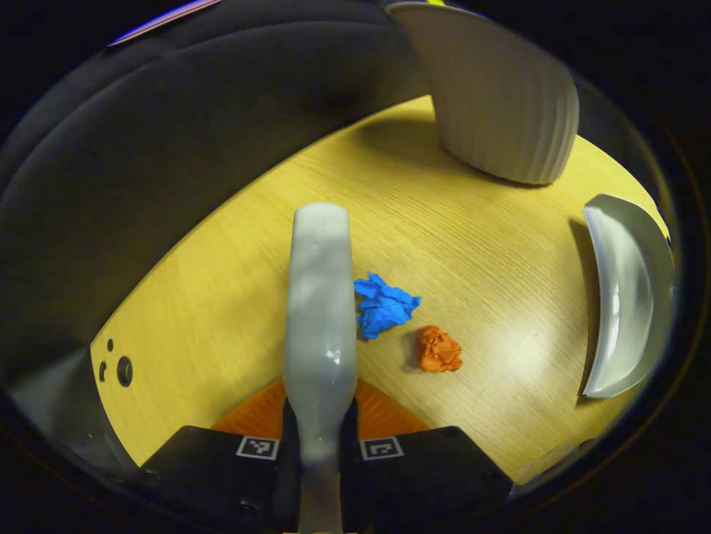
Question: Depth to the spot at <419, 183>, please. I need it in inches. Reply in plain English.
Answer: Maybe 8.6 inches.

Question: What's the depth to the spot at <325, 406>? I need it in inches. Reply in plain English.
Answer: Roughly 3.6 inches.

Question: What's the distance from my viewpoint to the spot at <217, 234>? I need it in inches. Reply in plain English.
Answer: It's about 9.2 inches away.

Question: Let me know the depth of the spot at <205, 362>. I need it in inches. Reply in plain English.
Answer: It's 6.4 inches away.

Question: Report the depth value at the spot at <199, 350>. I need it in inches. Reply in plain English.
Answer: I'd say 6.6 inches.

